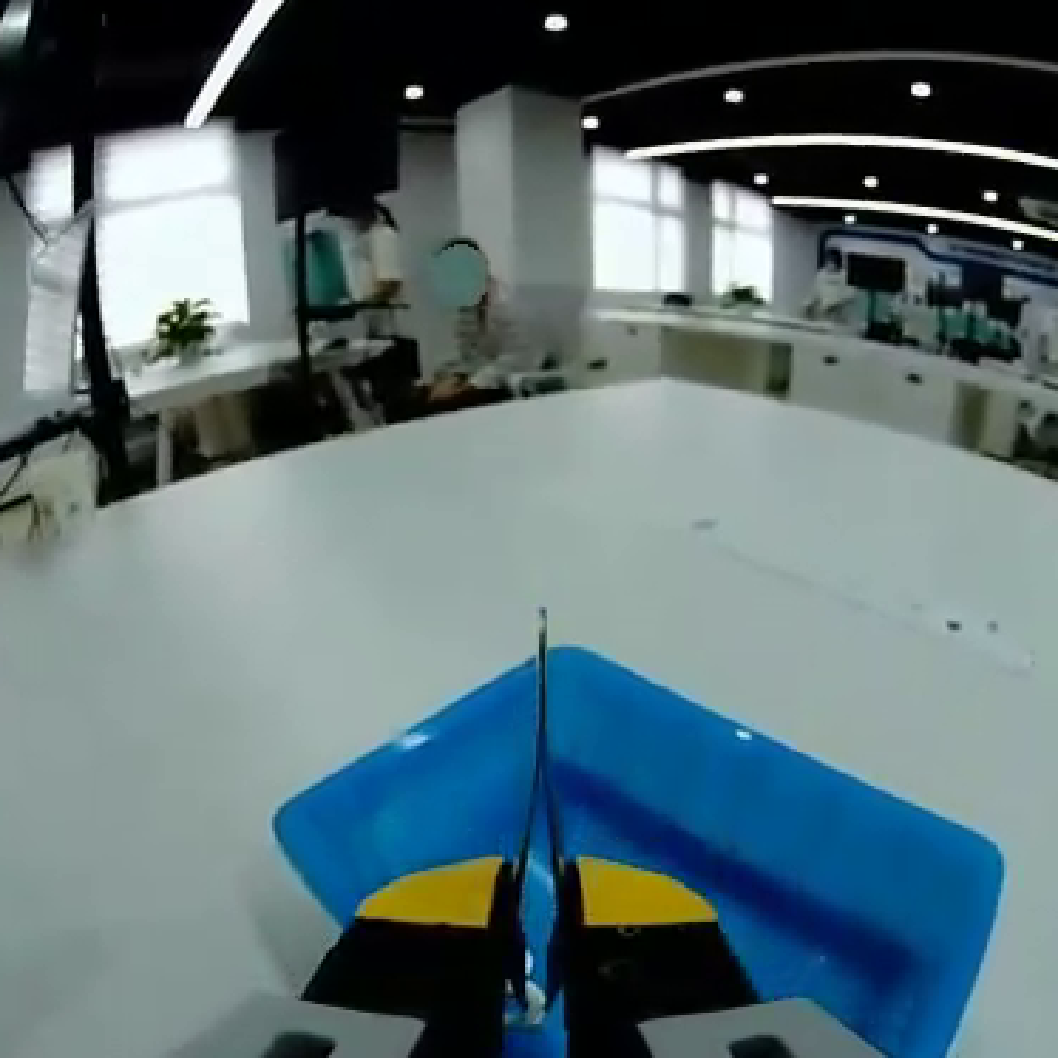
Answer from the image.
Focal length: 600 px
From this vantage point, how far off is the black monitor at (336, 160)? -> It's 141.1 cm away.
